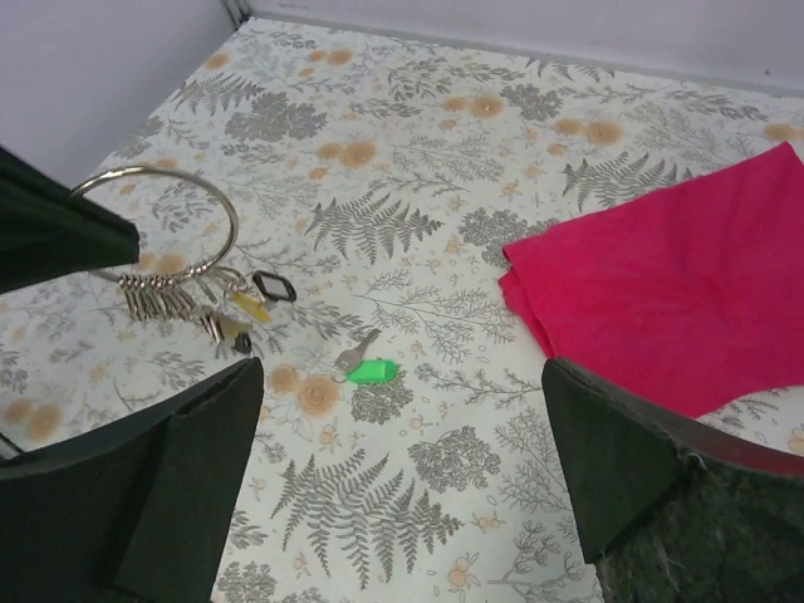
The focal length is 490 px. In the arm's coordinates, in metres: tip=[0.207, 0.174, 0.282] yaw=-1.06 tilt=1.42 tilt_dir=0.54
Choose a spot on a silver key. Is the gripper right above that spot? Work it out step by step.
Silver key: pixel (349, 358)
Where the gripper would land: (476, 511)
Gap right in the image ~ -0.109 m
Gap up in the image ~ 0.138 m
Image right, in the arm's axes = (cos(yaw), sin(yaw)) = (cos(-1.06), sin(-1.06)) = (0.489, -0.872)
Image up, in the arm's axes = (-sin(yaw), cos(yaw)) = (0.872, 0.489)
Move = gap right * image right + gap up * image up = -0.109 * (0.489, -0.872) + 0.138 * (0.872, 0.489) = (0.067, 0.163) m
Target = tip + move = (0.207, 0.174) + (0.067, 0.163) = (0.274, 0.337) m
Length of the move = sqrt(0.067**2 + 0.163**2) = 0.176 m
Lined up (within 0.02 m)? 0.176 >= 0.02, so no
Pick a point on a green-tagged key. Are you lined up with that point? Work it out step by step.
Green-tagged key: pixel (372, 371)
Where the gripper would land: (476, 511)
Gap right in the image ~ -0.086 m
Gap up in the image ~ 0.123 m
Image right, in the arm's axes = (cos(yaw), sin(yaw)) = (cos(-1.06), sin(-1.06)) = (0.489, -0.872)
Image up, in the arm's axes = (-sin(yaw), cos(yaw)) = (0.872, 0.489)
Move = gap right * image right + gap up * image up = -0.086 * (0.489, -0.872) + 0.123 * (0.872, 0.489) = (0.065, 0.135) m
Target = tip + move = (0.207, 0.174) + (0.065, 0.135) = (0.272, 0.309) m
Length of the move = sqrt(0.065**2 + 0.135**2) = 0.150 m
Lined up (within 0.02 m)? 0.150 >= 0.02, so no
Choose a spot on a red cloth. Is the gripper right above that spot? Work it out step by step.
Red cloth: pixel (668, 292)
Where the gripper would land: (476, 511)
Gap right in the image ~ 0.178 m
Gap up in the image ~ 0.168 m
Image right, in the arm's axes = (cos(yaw), sin(yaw)) = (cos(-1.06), sin(-1.06)) = (0.489, -0.872)
Image up, in the arm's axes = (-sin(yaw), cos(yaw)) = (0.872, 0.489)
Move = gap right * image right + gap up * image up = 0.178 * (0.489, -0.872) + 0.168 * (0.872, 0.489) = (0.234, -0.073) m
Target = tip + move = (0.207, 0.174) + (0.234, -0.073) = (0.441, 0.101) m
Length of the move = sqrt(0.234**2 + (-0.073)**2) = 0.245 m
Lined up (within 0.02 m)? 0.245 >= 0.02, so no
